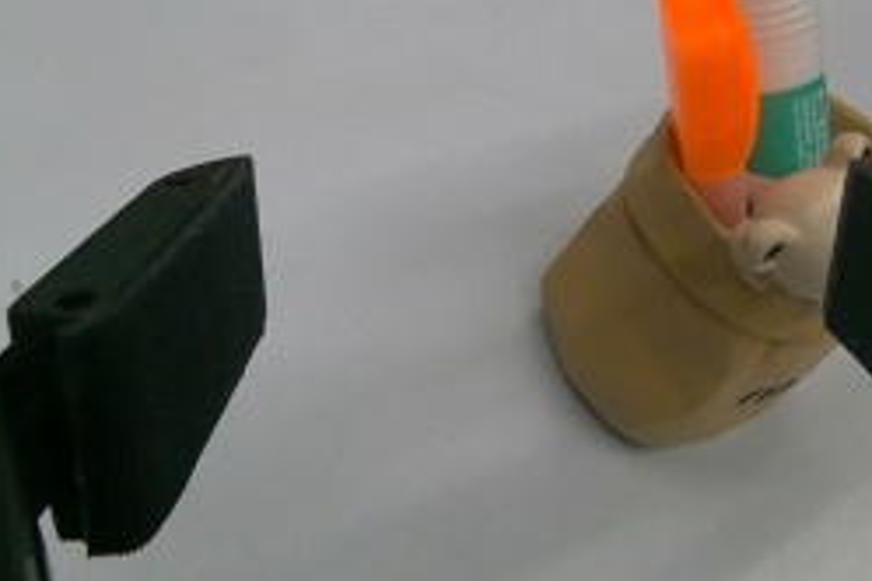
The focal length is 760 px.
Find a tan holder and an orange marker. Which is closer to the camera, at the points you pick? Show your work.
Tan holder: at (684, 344), depth ≈ 18.0 cm
Orange marker: at (705, 33), depth ≈ 14.9 cm
Comparison: 14.9 < 18.0
Closer: orange marker
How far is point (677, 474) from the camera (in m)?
0.211
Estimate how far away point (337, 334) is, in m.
0.213
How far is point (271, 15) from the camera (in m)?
0.293
